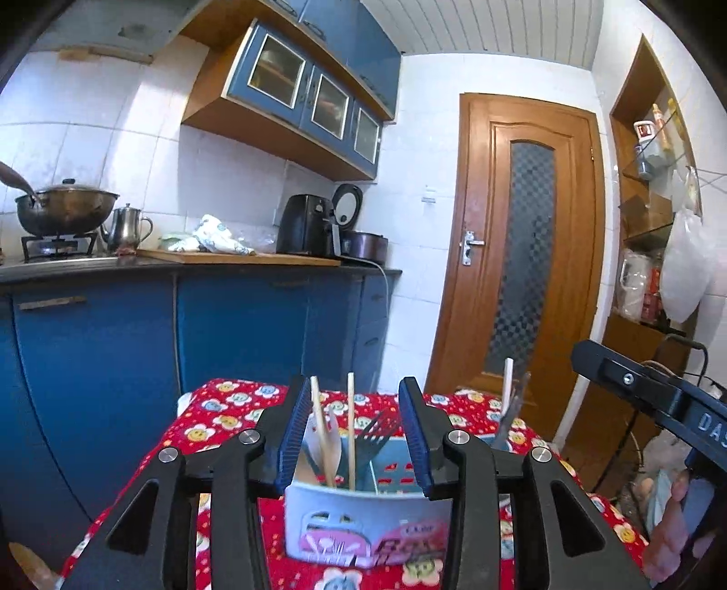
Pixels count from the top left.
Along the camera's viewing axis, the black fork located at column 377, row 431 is 0.21 m out.
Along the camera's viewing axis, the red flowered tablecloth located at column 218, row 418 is 0.34 m out.
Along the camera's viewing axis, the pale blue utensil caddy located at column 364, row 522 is 0.15 m out.
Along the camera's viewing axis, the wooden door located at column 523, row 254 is 1.23 m out.
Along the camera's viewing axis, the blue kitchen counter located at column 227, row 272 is 0.62 m out.
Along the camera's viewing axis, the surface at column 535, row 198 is 1.16 m out.
